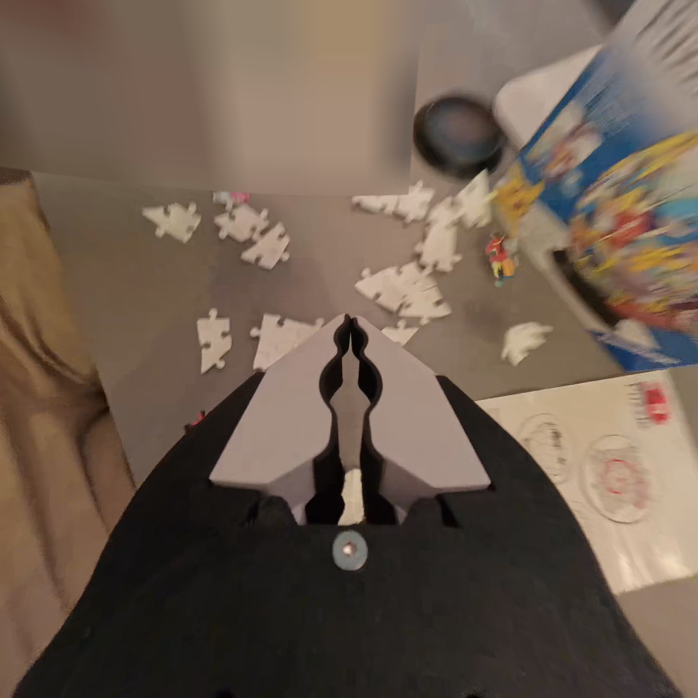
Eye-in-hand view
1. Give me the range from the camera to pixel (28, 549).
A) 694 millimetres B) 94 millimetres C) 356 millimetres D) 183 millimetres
D)
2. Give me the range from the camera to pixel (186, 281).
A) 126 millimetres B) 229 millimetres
B)
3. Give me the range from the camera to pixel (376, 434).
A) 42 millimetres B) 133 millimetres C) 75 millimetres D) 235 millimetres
C)
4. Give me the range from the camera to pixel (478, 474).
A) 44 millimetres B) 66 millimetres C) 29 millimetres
B)
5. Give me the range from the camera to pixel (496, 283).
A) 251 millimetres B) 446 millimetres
A)
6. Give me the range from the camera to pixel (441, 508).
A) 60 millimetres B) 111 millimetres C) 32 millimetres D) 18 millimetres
A)
